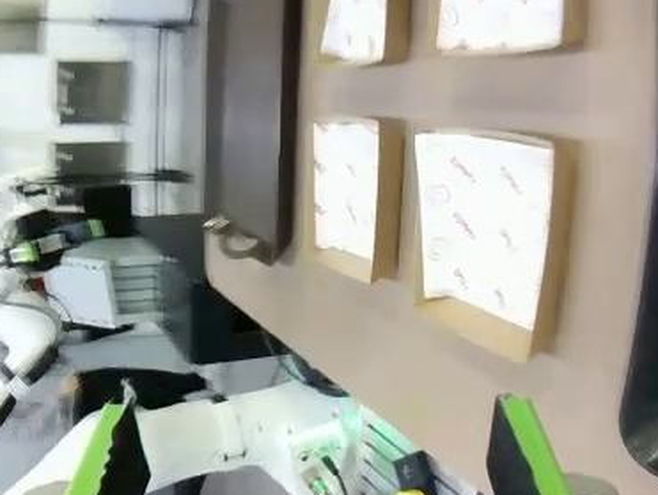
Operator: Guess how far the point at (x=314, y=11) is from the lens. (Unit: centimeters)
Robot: 66.3 cm
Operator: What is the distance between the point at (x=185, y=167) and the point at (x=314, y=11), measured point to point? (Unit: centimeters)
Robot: 397.8 cm
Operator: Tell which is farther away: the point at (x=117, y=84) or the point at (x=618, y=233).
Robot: the point at (x=117, y=84)
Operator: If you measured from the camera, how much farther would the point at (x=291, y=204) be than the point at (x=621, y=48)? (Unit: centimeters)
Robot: 40.2 cm
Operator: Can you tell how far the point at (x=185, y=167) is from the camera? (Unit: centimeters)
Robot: 449.6 cm
